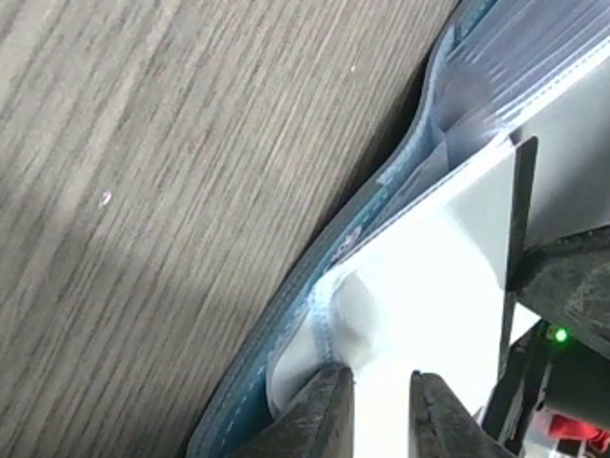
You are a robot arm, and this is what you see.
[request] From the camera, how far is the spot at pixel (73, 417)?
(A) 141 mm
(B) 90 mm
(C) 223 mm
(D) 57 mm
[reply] (B) 90 mm
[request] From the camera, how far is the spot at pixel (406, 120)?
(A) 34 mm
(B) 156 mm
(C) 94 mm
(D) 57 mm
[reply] (B) 156 mm
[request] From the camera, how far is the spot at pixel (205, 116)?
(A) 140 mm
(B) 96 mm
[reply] (B) 96 mm
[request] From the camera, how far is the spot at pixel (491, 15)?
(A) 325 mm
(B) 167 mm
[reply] (B) 167 mm
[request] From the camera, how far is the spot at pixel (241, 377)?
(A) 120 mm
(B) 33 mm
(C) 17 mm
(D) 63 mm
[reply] (A) 120 mm
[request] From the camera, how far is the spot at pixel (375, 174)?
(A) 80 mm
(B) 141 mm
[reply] (B) 141 mm
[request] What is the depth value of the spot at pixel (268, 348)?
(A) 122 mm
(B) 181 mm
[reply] (A) 122 mm
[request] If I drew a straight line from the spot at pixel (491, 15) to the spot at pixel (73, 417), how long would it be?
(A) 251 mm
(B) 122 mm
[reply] (B) 122 mm
